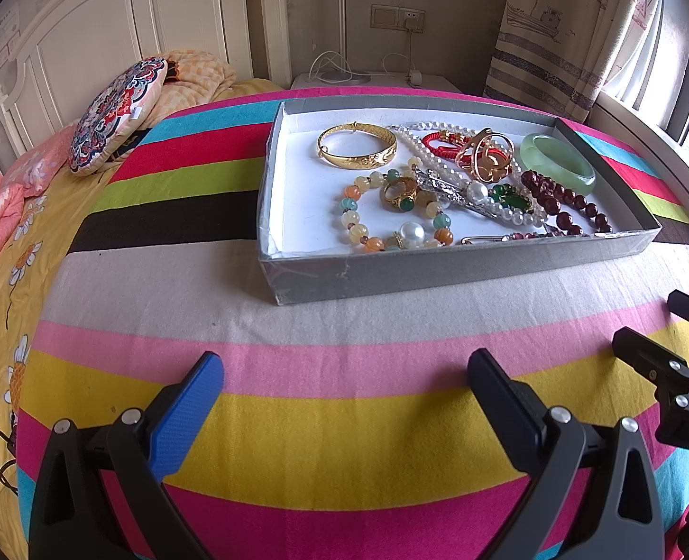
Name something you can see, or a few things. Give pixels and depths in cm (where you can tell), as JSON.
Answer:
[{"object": "patterned cushion", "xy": [117, 113], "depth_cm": 39.3}, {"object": "pastel bead bracelet", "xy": [394, 212]}, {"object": "striped bedspread", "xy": [347, 435], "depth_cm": 9.6}, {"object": "gold bangle", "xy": [357, 151]}]

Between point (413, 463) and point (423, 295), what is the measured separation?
0.241 ft

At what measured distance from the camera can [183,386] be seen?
0.081m

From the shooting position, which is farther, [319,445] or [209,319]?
[209,319]

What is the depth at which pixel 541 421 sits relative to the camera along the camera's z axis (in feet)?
0.200

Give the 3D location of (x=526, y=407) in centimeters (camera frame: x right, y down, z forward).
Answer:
(5.3, 3.8, 6.8)

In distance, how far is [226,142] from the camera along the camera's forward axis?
21.3 centimetres

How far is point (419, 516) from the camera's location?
0.076 metres

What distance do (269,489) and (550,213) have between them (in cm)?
20.7

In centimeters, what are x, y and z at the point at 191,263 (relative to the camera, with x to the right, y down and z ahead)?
(-8.1, -0.9, 14.0)

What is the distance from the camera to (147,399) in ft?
0.324

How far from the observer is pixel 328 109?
20.5 centimetres

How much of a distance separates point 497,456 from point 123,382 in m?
0.165

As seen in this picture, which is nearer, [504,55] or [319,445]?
[319,445]

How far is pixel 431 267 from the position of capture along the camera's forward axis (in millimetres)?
119

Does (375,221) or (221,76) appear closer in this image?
(375,221)

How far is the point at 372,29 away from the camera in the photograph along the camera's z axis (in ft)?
2.057

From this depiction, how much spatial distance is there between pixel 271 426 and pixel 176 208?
149mm
